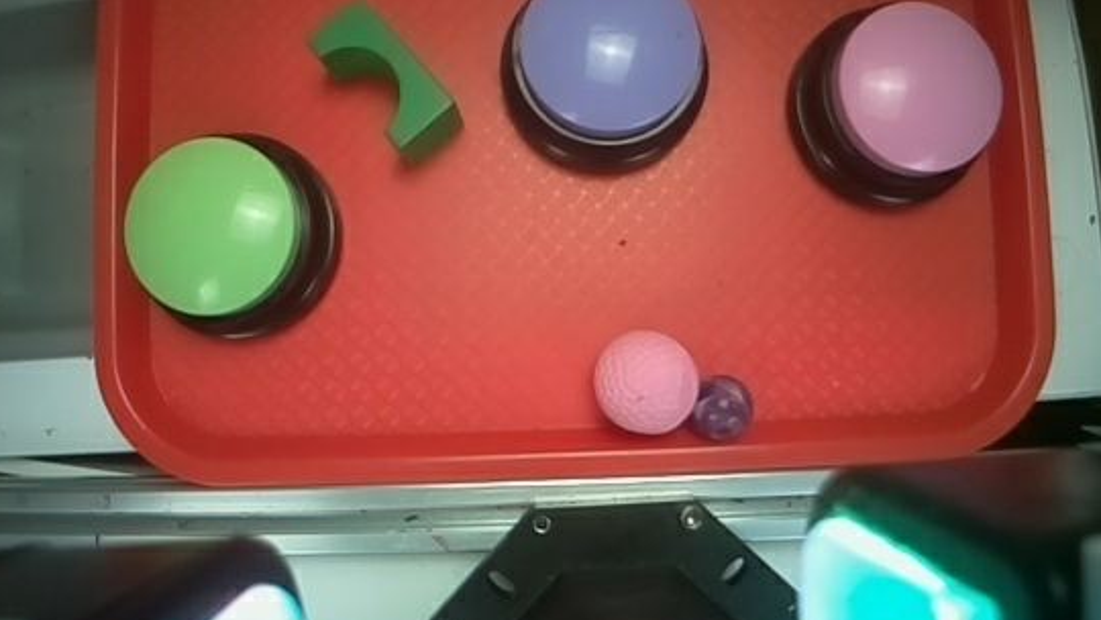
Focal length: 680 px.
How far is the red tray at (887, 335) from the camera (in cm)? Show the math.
Physical size ≈ 40.6 cm
Edges: (98, 160), (1040, 160)
Apparent size = 1040 − 98 = 942 px
Distance = focal length × physical size ÷ apparent size = 680 × 40.6 ÷ 942 = 29.3 cm
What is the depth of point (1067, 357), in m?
0.29
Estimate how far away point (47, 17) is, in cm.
29.3
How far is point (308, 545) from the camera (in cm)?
28.5
